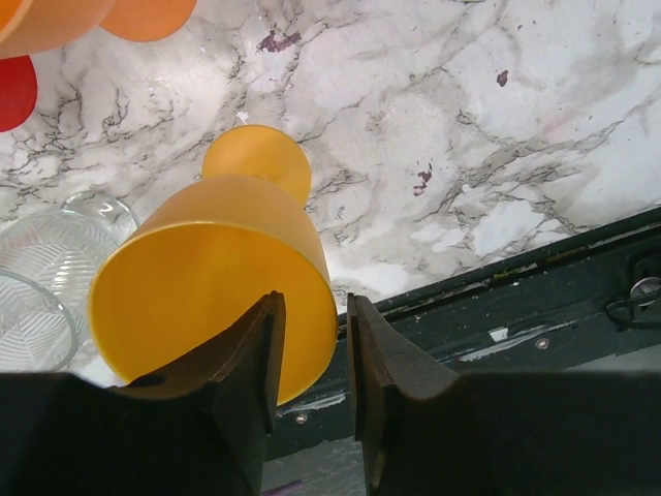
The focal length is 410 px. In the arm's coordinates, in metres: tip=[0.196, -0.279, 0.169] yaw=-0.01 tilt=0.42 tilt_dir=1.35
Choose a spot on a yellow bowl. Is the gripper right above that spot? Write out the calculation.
Yellow bowl: at (232, 238)
Spot straight below the gripper: (315, 300)
Error right in the picture ≈ -0.037 m
Error up in the picture ≈ 0.001 m
Picture right, in the arm's axes = (cos(yaw), sin(yaw)) = (cos(-0.01), sin(-0.01)) = (1.000, -0.010)
Picture up, in the arm's axes = (-sin(yaw), cos(yaw)) = (0.010, 1.000)
Move = error right × picture right + error up × picture up = -0.037 × (1.000, -0.010) + 0.001 × (0.010, 1.000) = (-0.037, 0.001) m
Goal = tip + move = (0.196, -0.279) + (-0.037, 0.001) = (0.159, -0.278) m
Length of the move = √((-0.037)² + 0.001²) = 0.037 m
Lined up (within 0.02 m)? 0.037 ≥ 0.02, so no
